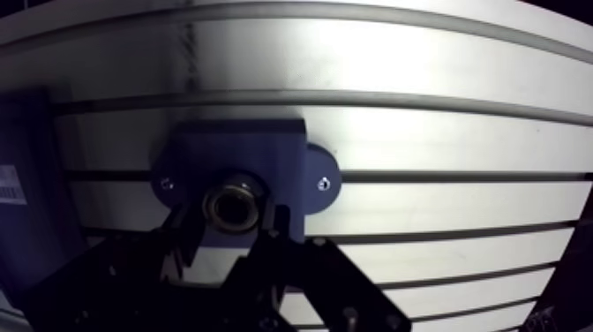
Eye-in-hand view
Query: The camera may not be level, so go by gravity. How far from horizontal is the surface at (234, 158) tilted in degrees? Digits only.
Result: 2
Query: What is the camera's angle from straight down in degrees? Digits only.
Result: 25
